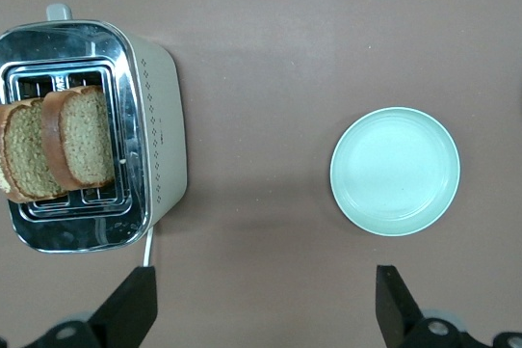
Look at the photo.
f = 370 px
the on-screen vertical direction for getting the toaster to the bread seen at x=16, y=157 is down
Best lateral move for the gripper to clear the bread: right.
With respect to the fingertips, the toaster shows up on the left side of the frame.
